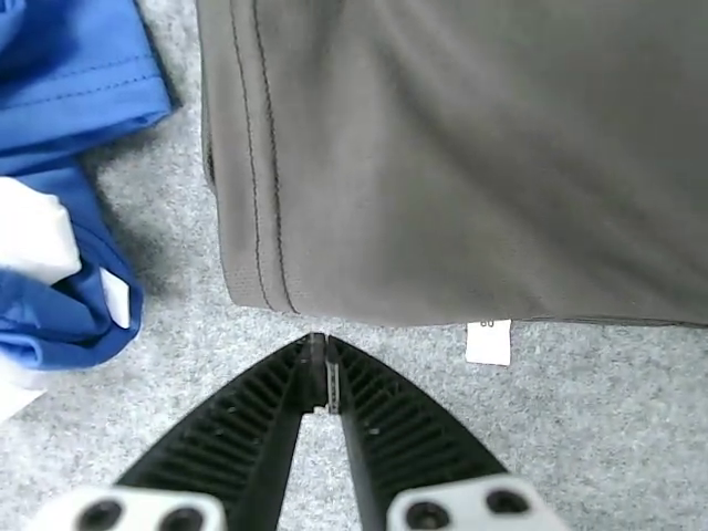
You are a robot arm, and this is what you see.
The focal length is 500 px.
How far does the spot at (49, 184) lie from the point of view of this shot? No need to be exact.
From where the picture was taken, the spot at (49, 184) is about 15 centimetres away.

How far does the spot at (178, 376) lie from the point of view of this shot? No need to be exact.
From where the picture was taken, the spot at (178, 376) is about 19 centimetres away.

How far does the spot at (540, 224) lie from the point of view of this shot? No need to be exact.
From where the picture was taken, the spot at (540, 224) is about 17 centimetres away.

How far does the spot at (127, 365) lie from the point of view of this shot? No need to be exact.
From where the picture was taken, the spot at (127, 365) is about 19 centimetres away.

